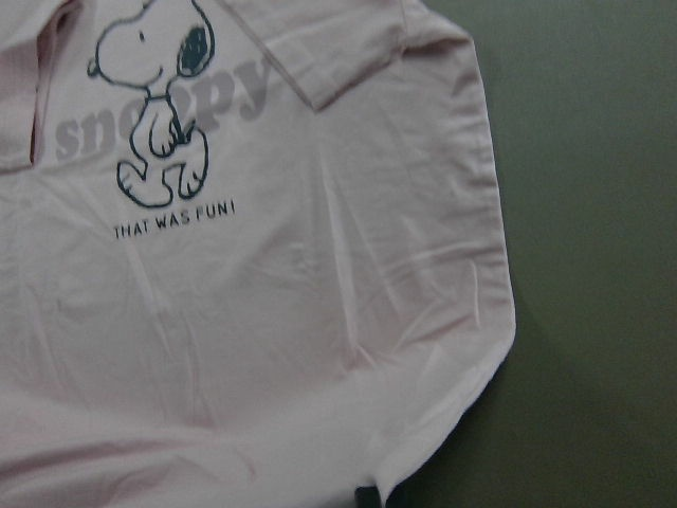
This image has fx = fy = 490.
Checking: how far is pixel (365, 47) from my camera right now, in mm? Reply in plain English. Seen from the camera, pixel (365, 47) lies at a depth of 338 mm.
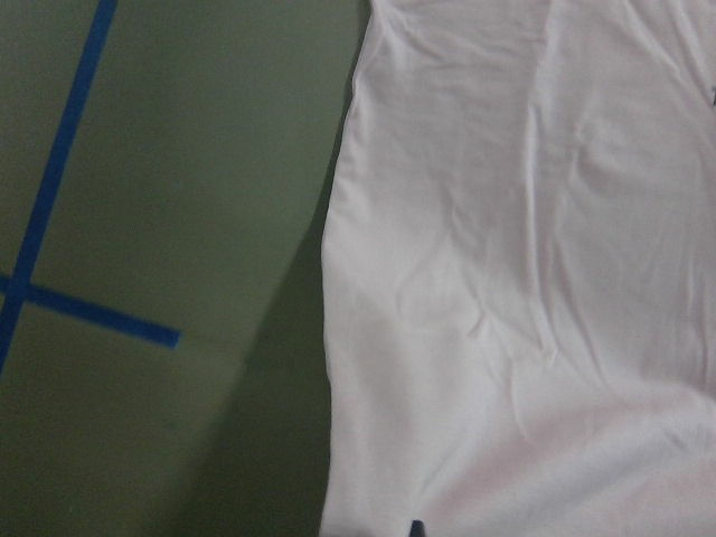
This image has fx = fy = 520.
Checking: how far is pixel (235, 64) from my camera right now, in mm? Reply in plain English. Seen from the camera, pixel (235, 64) lies at a depth of 283 mm.
